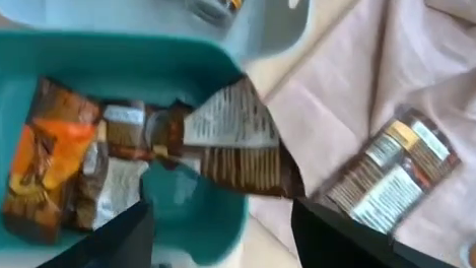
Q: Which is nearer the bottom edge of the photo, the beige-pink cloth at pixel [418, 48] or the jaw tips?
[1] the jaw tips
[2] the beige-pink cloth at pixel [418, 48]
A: 1
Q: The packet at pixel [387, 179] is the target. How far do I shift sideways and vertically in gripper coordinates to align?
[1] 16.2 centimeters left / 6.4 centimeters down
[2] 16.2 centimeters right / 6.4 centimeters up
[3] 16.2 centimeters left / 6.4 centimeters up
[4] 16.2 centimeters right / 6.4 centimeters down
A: 4
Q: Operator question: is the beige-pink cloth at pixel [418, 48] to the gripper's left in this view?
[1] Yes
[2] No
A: 2
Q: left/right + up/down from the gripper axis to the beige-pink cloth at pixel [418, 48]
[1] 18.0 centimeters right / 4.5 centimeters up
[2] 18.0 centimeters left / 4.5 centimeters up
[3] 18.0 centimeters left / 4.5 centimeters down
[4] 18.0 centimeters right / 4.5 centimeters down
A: 1
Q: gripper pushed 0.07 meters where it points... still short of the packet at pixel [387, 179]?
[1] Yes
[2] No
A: 1
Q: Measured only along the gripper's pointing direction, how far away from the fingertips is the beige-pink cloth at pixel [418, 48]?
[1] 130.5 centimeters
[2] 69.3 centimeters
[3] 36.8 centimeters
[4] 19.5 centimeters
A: 4
